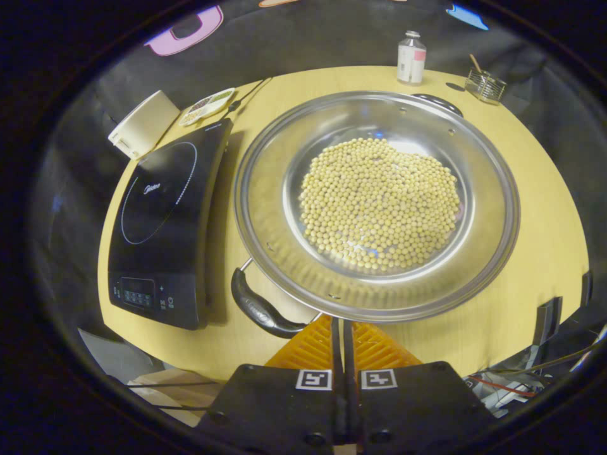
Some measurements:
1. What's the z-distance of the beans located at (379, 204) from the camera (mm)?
200 mm
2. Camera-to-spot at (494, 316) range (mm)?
133 mm
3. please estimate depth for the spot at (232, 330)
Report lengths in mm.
212 mm
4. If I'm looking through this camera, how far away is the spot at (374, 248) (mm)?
188 mm
